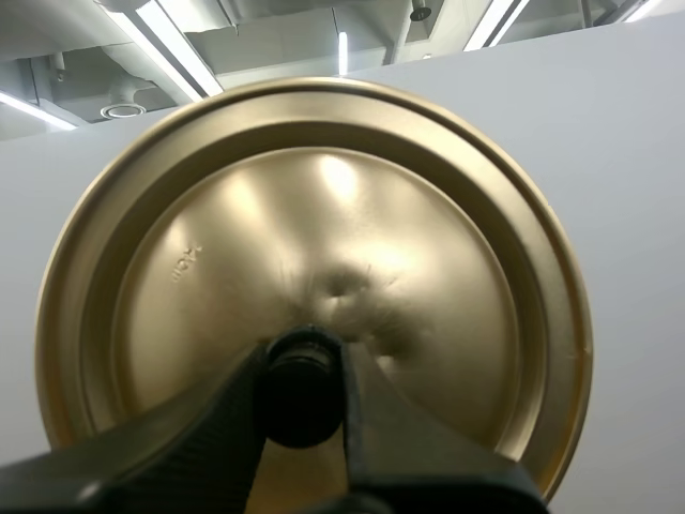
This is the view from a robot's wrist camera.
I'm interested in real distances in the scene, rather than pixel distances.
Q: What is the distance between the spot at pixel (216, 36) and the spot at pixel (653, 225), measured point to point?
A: About 259 cm.
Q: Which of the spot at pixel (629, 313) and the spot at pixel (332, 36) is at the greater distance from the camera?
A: Looks like the spot at pixel (332, 36).
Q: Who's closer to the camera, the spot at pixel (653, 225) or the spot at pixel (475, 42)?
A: The spot at pixel (653, 225), it seems.
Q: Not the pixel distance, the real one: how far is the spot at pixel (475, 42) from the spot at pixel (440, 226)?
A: Estimated: 297 cm.
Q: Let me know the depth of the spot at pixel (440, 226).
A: It's roughly 17 cm from the lens.
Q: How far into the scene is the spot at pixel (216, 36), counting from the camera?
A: Looks like 239 cm.
